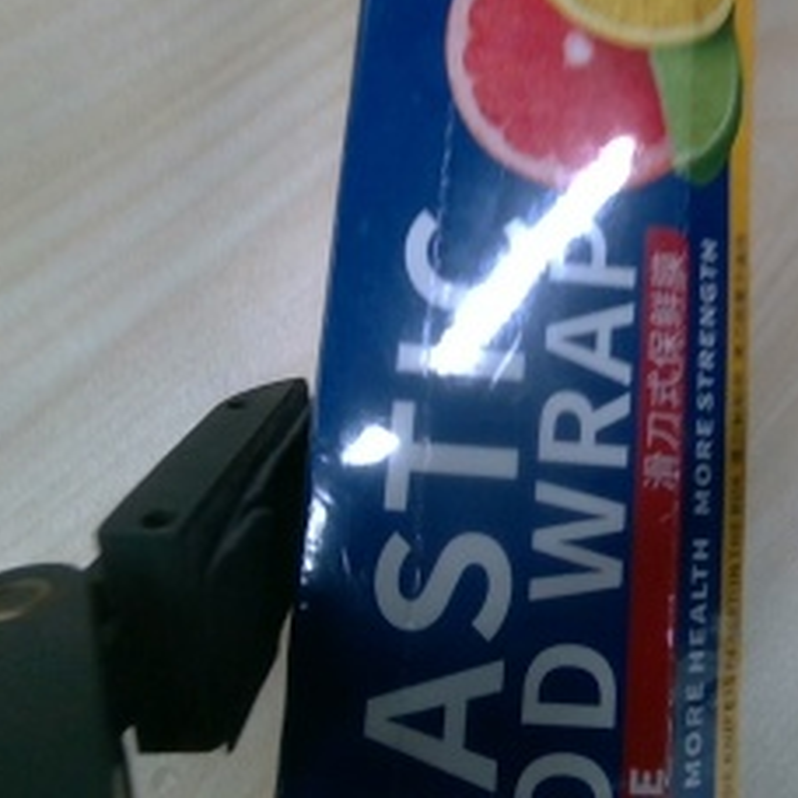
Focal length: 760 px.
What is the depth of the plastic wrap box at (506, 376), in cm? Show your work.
True span ~ 4.7 cm
Endpoints: (320, 359), (742, 399)
Span in the image = sqrt((742 - 320)**2 + (399 - 359)**2) = 424 px
Depth = focal length * true span / span in the image = 760 * 4.7 / 424 = 8.4 cm
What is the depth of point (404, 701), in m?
0.08
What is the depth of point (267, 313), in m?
0.13
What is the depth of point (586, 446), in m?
0.08
